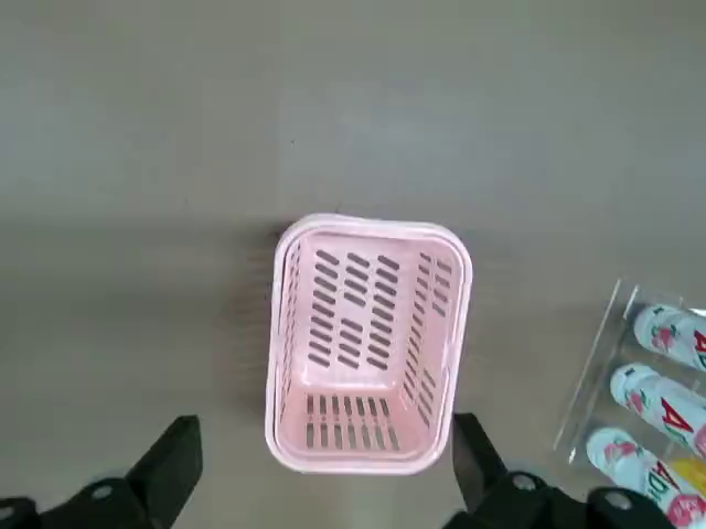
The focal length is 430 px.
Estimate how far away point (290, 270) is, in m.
0.46
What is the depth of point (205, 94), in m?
0.52
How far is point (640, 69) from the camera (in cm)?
56.4
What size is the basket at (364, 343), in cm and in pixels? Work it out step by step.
Actual size ≈ 27.4 cm
Edge pixels: (359, 472), (376, 220)
Size in the image = √((376 − 359)² + (472 − 220)²) = 253 px
